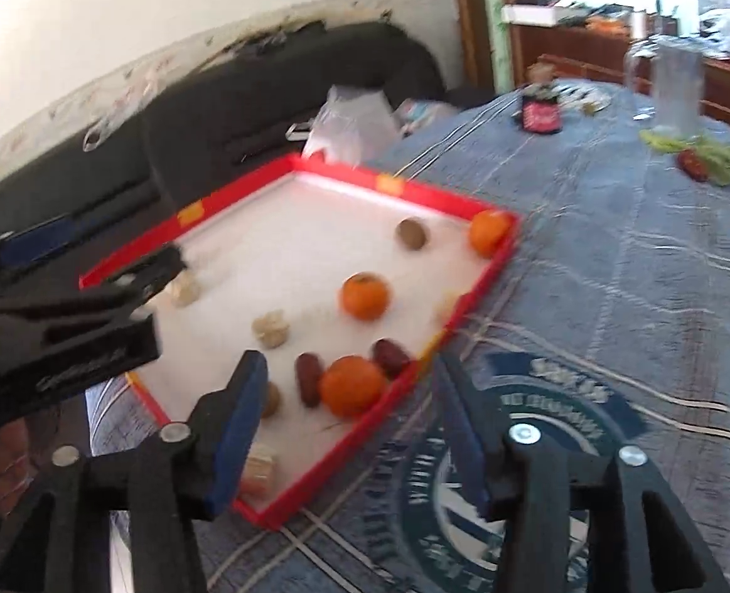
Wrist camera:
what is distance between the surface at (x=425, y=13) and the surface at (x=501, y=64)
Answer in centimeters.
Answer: 39.9 cm
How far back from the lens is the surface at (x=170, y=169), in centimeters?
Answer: 91.9 cm
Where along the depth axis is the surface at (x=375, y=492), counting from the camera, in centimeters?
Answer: 16.9 cm
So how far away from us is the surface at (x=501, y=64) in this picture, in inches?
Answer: 51.2 in
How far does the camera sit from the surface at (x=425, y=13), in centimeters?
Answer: 131.8 cm
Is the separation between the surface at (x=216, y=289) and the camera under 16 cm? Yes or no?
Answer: No
